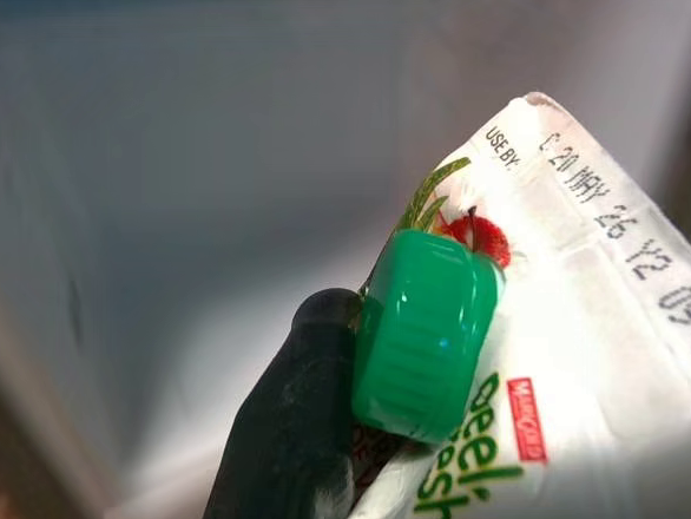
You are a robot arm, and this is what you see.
The picture puts pixel (409, 402) at a depth of 61 millimetres.
Relative to the camera, pixel (433, 330) sits at a depth of 61 millimetres.
From the viewpoint of this photo, pixel (300, 378) is 65 millimetres away.
Pixel (341, 470) has a depth from the camera of 58 millimetres.
The distance from pixel (300, 378) to pixel (433, 330) is 19 millimetres.
The range from the camera to pixel (657, 437) is 75 millimetres.
As far as I can tell, pixel (528, 274) is 66 millimetres from the camera.
The camera is separated from pixel (639, 437) by 75 millimetres.
